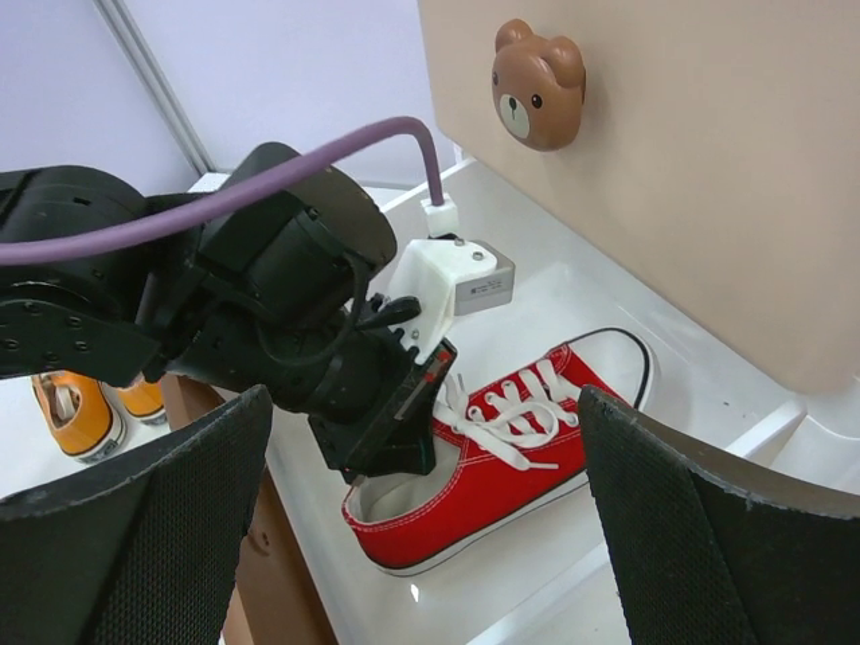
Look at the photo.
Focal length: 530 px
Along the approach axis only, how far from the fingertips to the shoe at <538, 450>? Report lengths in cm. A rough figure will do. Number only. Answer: 8
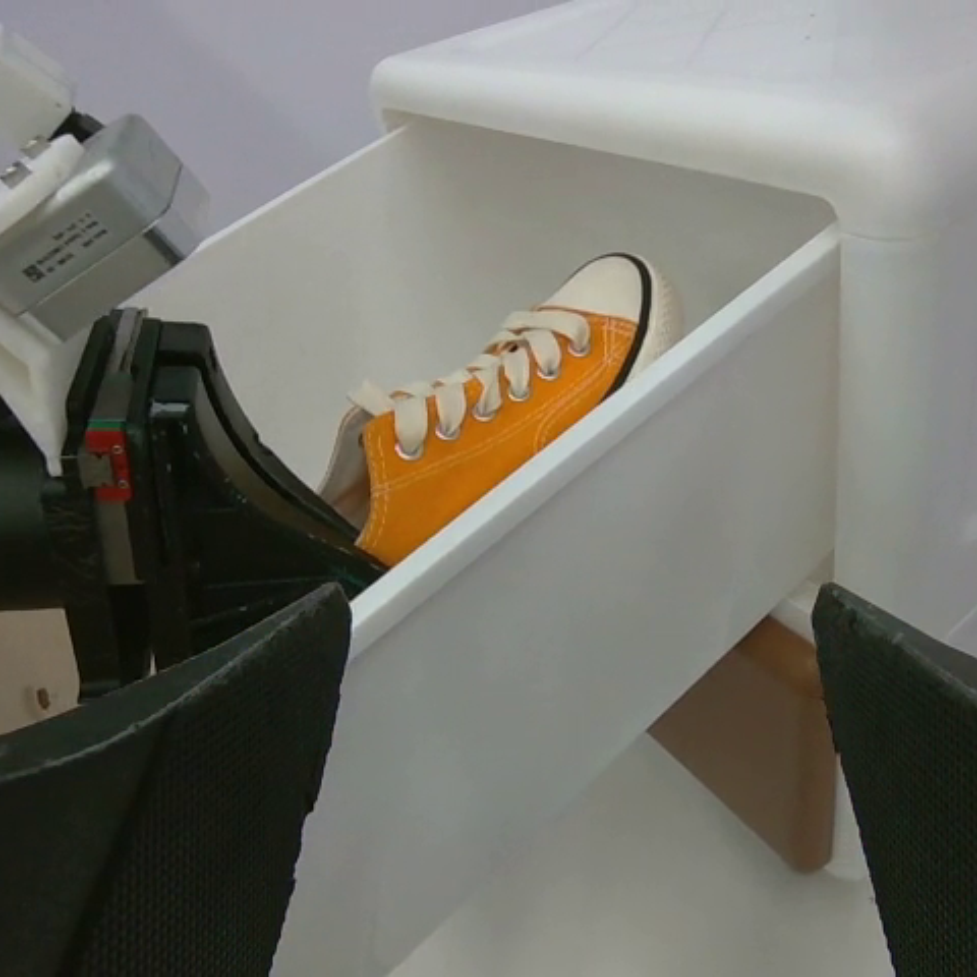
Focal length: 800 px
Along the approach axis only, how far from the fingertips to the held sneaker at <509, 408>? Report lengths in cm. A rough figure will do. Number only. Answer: 14
